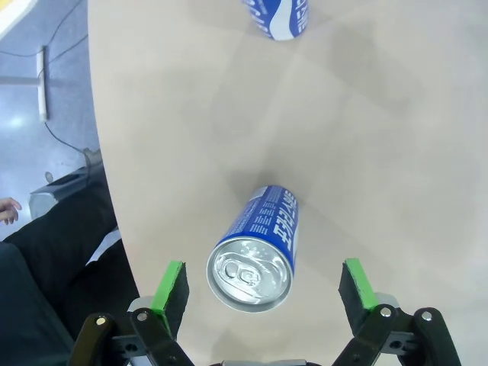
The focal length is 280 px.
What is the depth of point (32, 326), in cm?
39.9
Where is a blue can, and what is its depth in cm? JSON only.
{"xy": [255, 252], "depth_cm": 15.3}
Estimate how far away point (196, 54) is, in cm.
25.9
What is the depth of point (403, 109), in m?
0.226
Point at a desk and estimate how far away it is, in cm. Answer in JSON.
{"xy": [366, 137], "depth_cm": 24.1}
